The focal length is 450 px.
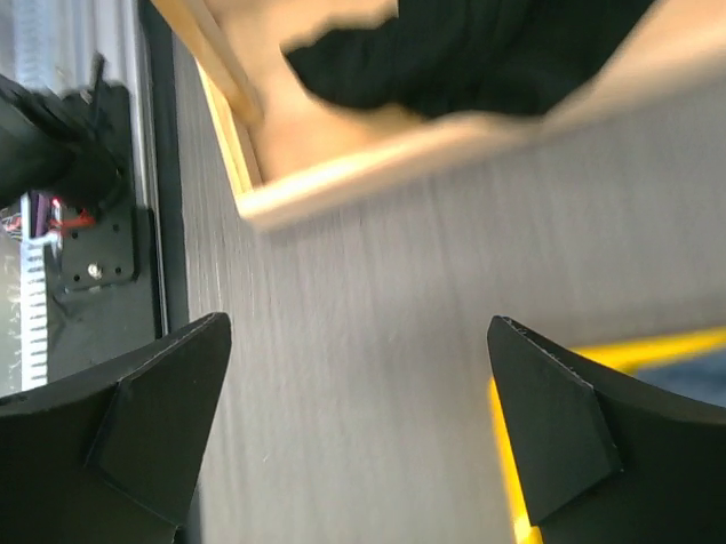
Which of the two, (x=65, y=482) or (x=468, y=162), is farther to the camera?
(x=468, y=162)

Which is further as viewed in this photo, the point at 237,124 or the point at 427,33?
the point at 237,124

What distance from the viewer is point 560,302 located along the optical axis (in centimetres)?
36.1

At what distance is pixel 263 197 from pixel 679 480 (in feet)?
1.063

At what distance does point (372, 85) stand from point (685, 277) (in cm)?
29.0

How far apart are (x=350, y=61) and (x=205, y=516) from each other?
380 mm

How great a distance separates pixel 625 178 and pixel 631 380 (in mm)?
342

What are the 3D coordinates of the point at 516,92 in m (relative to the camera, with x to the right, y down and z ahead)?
(0.107, -0.126, 0.311)

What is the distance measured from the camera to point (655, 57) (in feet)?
1.087

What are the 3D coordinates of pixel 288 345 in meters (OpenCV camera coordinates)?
(-0.063, 0.062, 0.379)

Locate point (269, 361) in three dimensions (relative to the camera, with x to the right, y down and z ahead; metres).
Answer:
(-0.079, 0.076, 0.378)

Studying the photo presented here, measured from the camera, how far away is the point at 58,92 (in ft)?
1.455

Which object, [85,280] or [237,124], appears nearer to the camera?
[237,124]

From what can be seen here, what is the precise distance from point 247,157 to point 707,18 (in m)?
0.405

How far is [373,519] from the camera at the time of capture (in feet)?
1.141

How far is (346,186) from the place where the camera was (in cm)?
36.2

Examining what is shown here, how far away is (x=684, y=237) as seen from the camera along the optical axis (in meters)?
0.360

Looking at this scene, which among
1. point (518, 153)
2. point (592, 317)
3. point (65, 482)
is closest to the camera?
point (65, 482)

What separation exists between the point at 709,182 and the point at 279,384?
1.295ft

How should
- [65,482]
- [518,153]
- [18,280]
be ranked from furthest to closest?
1. [18,280]
2. [518,153]
3. [65,482]

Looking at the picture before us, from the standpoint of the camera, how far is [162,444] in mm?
101

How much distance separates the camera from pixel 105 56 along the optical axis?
44.6 cm

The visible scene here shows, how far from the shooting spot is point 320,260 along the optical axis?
0.388 meters
